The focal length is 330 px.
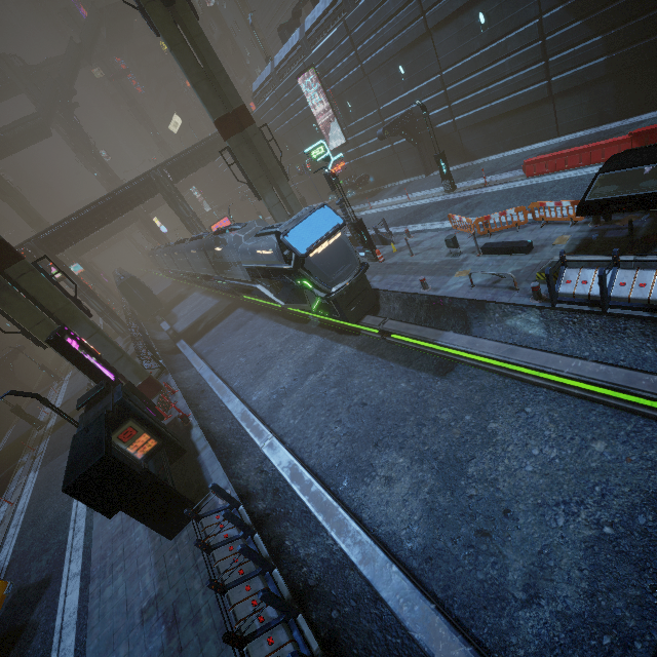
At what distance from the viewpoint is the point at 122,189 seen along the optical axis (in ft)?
109

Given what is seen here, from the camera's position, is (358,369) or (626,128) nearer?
(358,369)

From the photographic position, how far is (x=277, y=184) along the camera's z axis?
21.0 m

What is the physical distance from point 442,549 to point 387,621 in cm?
182

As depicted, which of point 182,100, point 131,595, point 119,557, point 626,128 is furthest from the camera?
point 182,100

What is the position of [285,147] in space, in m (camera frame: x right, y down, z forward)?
(-4.98, -21.17, 38.38)

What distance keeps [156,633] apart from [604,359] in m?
13.1

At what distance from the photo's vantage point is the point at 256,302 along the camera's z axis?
86.4ft

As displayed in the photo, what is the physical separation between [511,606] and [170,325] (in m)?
34.7

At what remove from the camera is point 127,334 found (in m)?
36.2

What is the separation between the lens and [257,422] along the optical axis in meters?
13.0

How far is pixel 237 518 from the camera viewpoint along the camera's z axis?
826 cm

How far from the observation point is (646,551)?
228 inches

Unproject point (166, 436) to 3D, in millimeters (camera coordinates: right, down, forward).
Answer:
(-6241, 4180, 12680)

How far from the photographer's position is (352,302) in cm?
1460

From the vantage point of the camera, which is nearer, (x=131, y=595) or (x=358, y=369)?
(x=131, y=595)

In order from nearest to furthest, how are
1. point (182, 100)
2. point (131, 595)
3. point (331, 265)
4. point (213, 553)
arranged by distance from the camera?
point (213, 553), point (131, 595), point (331, 265), point (182, 100)

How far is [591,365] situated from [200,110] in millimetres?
83789

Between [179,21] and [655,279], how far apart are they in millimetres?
23427

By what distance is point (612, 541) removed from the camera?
6086 mm

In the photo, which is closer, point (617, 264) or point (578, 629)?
point (578, 629)

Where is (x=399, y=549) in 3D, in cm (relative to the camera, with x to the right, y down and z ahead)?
(168, 520, 773)

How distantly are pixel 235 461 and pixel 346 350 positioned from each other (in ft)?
21.4
